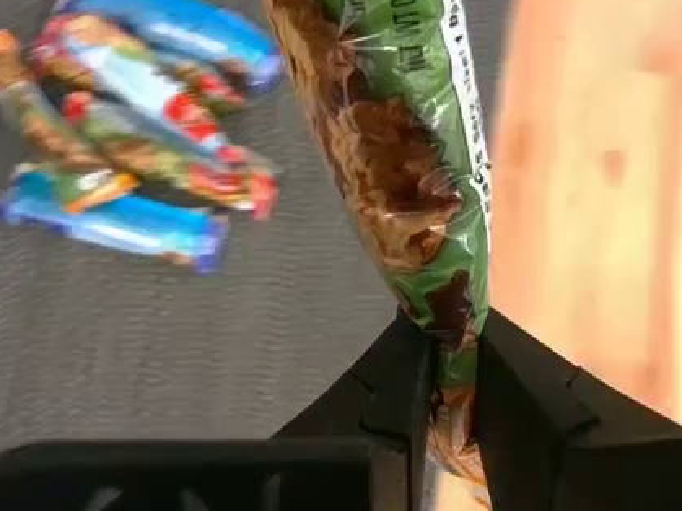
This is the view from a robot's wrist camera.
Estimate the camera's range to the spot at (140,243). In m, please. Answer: It's 0.327 m away.
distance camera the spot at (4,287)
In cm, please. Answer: I'd estimate 35.1 cm.
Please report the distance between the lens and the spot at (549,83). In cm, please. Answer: I'd say 34.0 cm.
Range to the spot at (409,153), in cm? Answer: It's 7.8 cm away.
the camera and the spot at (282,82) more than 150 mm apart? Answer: Yep
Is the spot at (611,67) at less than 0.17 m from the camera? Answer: Nope
